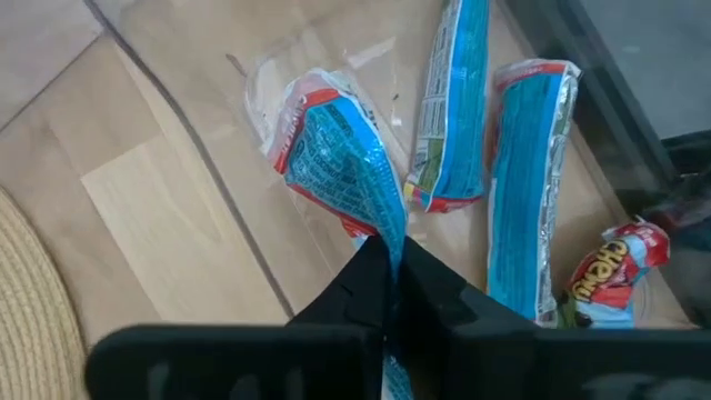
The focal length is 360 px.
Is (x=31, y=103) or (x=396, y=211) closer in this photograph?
(x=396, y=211)

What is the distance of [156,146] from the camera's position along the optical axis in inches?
7.08

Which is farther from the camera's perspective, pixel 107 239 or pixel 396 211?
pixel 107 239

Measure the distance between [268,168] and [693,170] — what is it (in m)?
0.215

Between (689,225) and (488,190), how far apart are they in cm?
10.1

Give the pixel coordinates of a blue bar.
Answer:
[332, 167]

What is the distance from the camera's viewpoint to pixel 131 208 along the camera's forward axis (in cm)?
17.8

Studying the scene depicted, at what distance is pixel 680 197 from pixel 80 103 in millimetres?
306

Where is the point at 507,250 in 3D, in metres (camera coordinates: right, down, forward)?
(0.073, 0.025, 0.170)

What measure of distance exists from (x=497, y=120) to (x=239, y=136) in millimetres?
132

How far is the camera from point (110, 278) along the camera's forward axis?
0.175 m

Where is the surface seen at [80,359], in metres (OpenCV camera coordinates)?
(-0.132, 0.078, 0.171)

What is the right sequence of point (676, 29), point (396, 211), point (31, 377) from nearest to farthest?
point (396, 211)
point (31, 377)
point (676, 29)

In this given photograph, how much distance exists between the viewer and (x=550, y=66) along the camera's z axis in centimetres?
16.6

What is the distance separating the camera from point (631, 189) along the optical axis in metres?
0.187

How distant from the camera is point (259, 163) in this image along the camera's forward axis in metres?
0.183

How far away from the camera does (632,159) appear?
186mm

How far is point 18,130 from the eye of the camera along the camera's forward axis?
0.176 m
